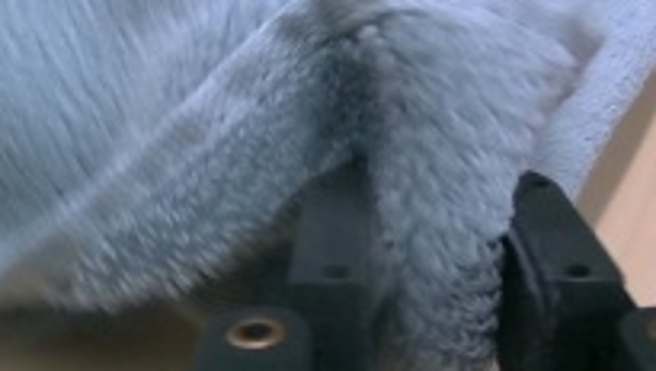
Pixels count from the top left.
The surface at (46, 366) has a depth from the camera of 14.1 centimeters.
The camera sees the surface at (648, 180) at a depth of 23.6 centimeters.
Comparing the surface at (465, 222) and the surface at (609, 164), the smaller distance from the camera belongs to the surface at (465, 222).
